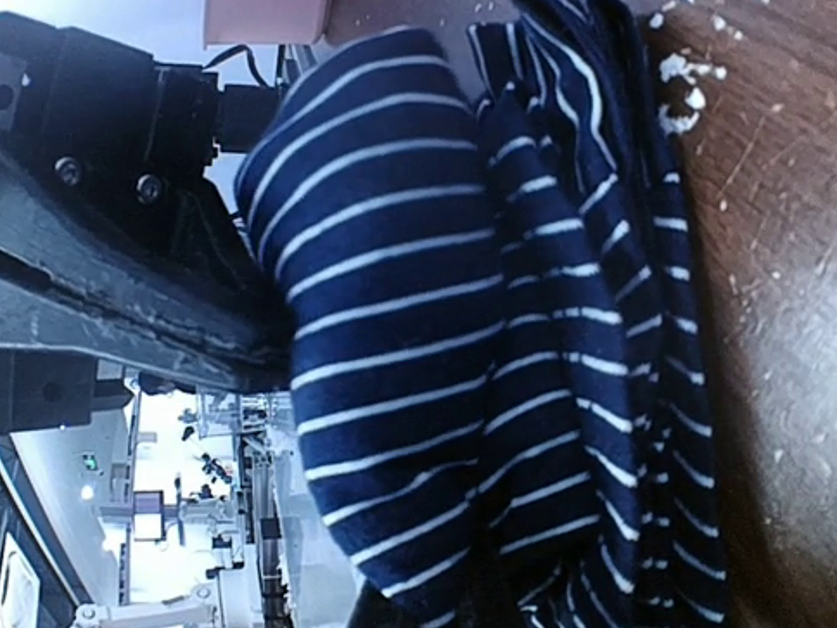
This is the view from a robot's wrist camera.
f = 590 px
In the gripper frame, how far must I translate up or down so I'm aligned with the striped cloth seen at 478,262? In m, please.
Up: 0.051 meters.
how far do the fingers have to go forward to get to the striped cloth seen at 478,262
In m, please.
About 0.009 meters.
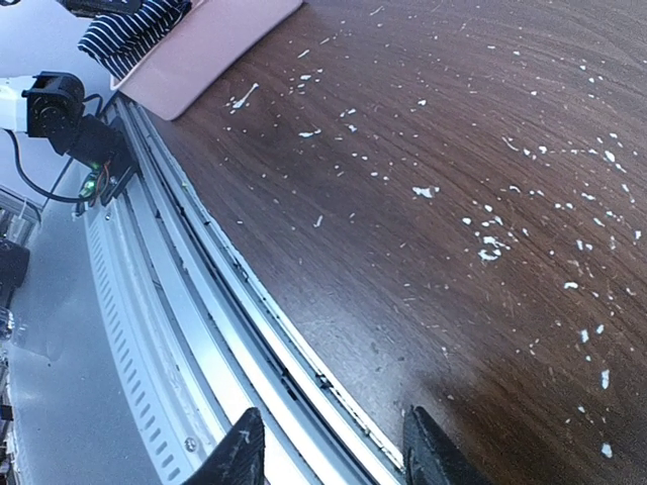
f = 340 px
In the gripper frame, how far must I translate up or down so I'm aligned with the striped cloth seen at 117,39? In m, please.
Up: 0.165 meters.
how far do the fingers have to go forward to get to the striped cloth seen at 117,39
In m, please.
About 0.238 meters.
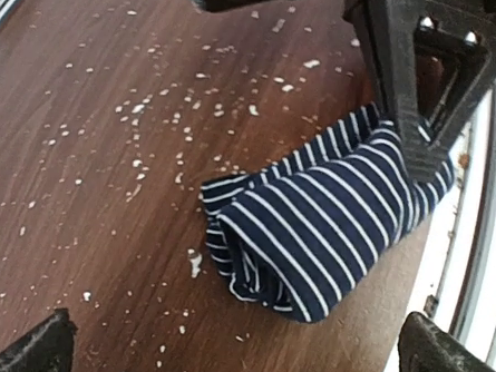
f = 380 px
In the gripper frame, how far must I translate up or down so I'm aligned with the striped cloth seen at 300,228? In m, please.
Up: 0.006 meters.
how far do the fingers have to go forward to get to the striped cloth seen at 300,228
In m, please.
About 0.043 meters.
